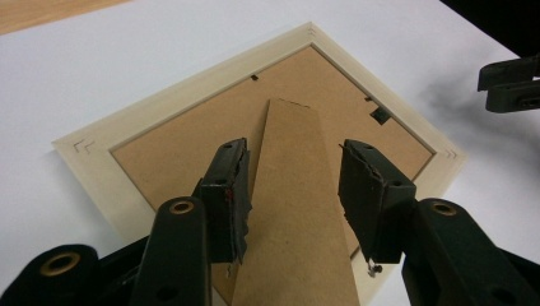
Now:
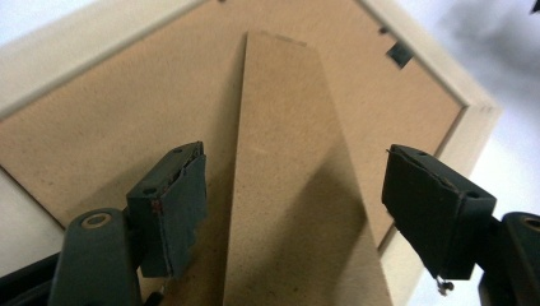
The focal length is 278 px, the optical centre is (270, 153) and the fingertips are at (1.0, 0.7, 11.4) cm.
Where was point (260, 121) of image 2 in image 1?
[273, 151]
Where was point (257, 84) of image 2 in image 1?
[274, 130]
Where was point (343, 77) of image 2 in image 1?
[336, 129]
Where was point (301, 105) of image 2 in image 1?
[302, 143]
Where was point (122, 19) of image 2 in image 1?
[195, 91]
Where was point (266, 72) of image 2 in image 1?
[281, 122]
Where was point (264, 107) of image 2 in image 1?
[277, 143]
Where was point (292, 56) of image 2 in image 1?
[299, 114]
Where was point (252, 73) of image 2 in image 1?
[271, 123]
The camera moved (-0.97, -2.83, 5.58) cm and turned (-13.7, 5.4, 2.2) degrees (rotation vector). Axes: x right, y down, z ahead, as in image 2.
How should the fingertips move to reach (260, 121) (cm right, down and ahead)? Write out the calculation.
Match in image 1: (273, 151)
Lens distortion: small
With the camera's turn undone = (273, 151) rotated by (13.7, -5.4, -2.2) degrees = (245, 83)
Disparity in y = 83 − 121 = -38 px
Pixels from centre = 83 − 153 = -70 px
Depth = (focal length × move down − pixels from centre × move ahead) ÷ disparity = (278 × (-2.83) − (-70) × 5.58) ÷ (-38) = (-786.74 − (-390.6)) ÷ (-38) = -396.14 ÷ (-38) = 10.4 cm
Right of the camera = (x − centre x) × depth ÷ focal length = (260 − 270) × 10.4 ÷ 278 = -0.4 cm
Down from the camera = (y − centre y) × depth ÷ focal length = (121 − 153) × 10.4 ÷ 278 = -1.2 cm
Offset = (right, down, depth) − fingertips = (-0.4, -1.2, 10.4) − (1.0, 0.7, 11.4) = (-1.4, -1.9, -1.0) cm
Between the fingers? no
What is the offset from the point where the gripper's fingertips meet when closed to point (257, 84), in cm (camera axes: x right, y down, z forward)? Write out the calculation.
Match in image 1: (274, 130)
Lens distortion: small
With the camera's turn undone = (274, 130) rotated by (13.7, -5.4, -2.2) degrees = (245, 61)
Disparity in y = 61 − 84 = -23 px
Pixels from centre = 61 − 153 = -92 px
Depth = (focal length × move down − pixels from centre × move ahead) ÷ disparity = (278 × (-2.83) − (-92) × 5.58) ÷ (-23) = (-786.74 − (-513.36)) ÷ (-23) = -273.38 ÷ (-23) = 11.9 cm
Right of the camera = (x − centre x) × depth ÷ focal length = (257 − 270) × 11.9 ÷ 278 = -0.6 cm
Down from the camera = (y − centre y) × depth ÷ focal length = (84 − 153) × 11.9 ÷ 278 = -3.0 cm
Offset = (right, down, depth) − fingertips = (-0.6, -3.0, 11.9) − (1.0, 0.7, 11.4) = (-1.6, -3.7, 0.5) cm
Between the fingers? no
